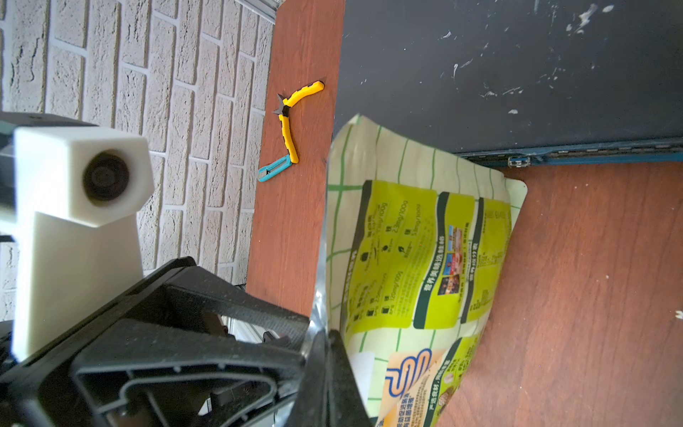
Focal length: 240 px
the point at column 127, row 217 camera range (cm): 11.9
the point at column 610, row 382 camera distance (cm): 17.0
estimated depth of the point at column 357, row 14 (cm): 32.9
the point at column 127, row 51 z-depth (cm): 50.1
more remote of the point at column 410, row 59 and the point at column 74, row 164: point at column 410, row 59
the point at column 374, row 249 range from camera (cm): 11.2
